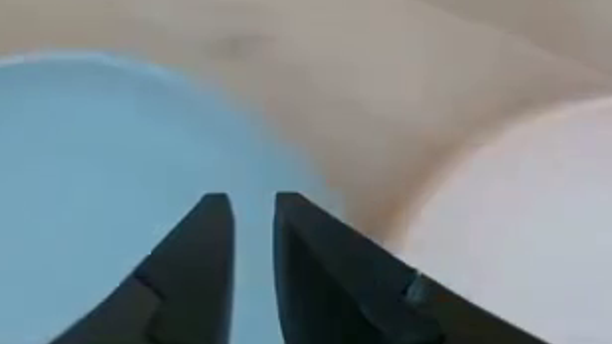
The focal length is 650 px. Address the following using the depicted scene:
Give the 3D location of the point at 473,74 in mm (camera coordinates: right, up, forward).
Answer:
(58, 35, 239)

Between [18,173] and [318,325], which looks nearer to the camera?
[318,325]

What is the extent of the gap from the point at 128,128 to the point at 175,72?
2.9cm

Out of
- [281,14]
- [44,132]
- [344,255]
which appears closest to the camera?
[344,255]

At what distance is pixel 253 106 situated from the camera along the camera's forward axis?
226 mm

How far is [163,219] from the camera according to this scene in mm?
213

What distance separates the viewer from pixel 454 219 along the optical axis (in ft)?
0.780

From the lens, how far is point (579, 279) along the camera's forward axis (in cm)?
24.5

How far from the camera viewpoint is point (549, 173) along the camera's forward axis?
24.3 cm

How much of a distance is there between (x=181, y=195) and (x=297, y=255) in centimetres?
12.8

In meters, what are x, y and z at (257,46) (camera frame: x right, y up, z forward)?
(-0.018, 0.044, 0.226)

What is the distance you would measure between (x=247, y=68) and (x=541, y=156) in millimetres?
107

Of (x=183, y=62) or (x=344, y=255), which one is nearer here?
(x=344, y=255)

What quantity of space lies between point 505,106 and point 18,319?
18.4 centimetres

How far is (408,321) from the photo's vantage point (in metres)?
0.068

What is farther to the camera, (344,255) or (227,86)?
(227,86)

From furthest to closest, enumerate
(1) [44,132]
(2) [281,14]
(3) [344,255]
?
(2) [281,14], (1) [44,132], (3) [344,255]

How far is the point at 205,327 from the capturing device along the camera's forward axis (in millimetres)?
64

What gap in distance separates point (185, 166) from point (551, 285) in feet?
0.434

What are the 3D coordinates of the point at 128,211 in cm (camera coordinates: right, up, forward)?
(-6.0, -1.4, 21.3)

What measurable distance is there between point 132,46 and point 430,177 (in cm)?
11.4

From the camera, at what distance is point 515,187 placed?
24.1 cm

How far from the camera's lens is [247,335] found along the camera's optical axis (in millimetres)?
211
